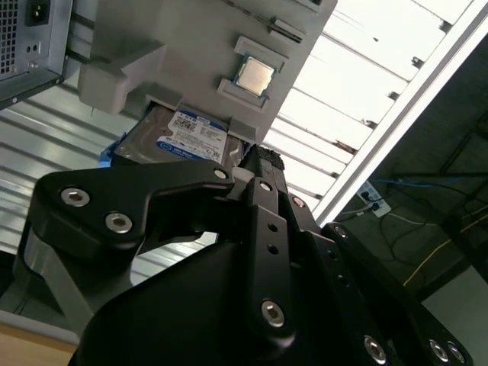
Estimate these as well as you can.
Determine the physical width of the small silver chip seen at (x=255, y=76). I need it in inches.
approximately 1.3in

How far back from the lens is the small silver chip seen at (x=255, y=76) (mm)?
approximately 322mm

